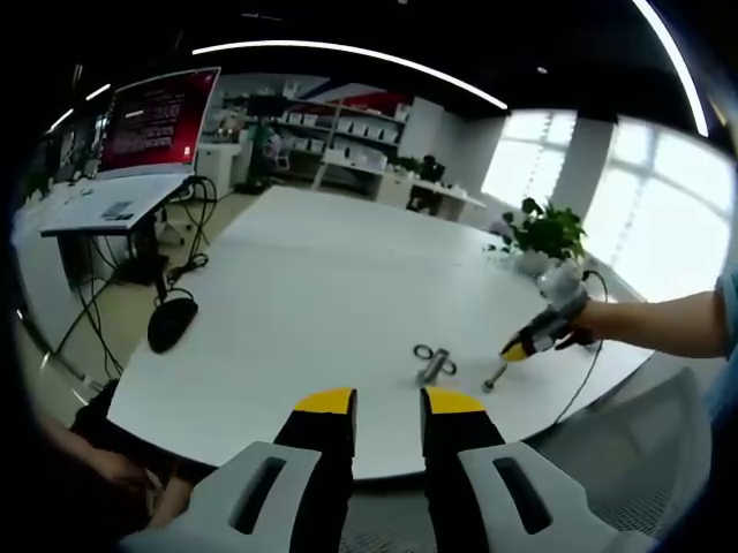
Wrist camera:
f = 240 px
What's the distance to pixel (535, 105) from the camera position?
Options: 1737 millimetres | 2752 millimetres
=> 2752 millimetres
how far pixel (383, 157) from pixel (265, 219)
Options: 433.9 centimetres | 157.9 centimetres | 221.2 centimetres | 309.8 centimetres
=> 309.8 centimetres
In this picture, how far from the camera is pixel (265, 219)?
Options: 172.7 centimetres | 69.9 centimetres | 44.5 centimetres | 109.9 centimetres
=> 69.9 centimetres
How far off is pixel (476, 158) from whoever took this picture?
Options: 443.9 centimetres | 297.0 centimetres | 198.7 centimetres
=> 443.9 centimetres
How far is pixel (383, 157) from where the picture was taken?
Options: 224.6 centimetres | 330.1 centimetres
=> 330.1 centimetres
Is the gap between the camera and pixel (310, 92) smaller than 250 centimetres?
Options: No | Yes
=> No
